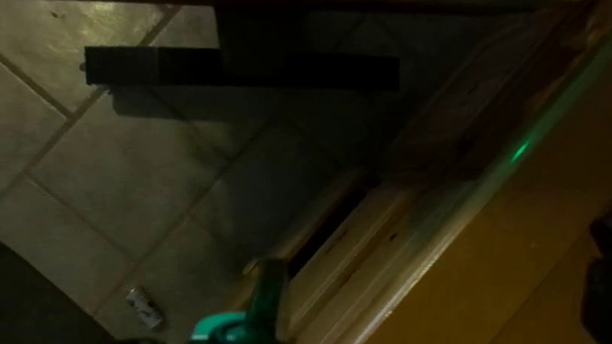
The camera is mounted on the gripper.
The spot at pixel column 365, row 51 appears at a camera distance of 1.29 m.
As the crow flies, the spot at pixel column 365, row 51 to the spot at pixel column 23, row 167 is 0.80 m.
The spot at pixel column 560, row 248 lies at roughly 0.43 m from the camera.
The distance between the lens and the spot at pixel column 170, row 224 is 1.27 m.
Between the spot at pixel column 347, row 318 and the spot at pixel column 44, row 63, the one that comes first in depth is the spot at pixel column 347, row 318.
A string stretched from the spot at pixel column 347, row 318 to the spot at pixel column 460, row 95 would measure 0.61 m.
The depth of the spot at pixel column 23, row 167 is 1.23 m.
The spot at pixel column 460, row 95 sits 0.97 m from the camera.
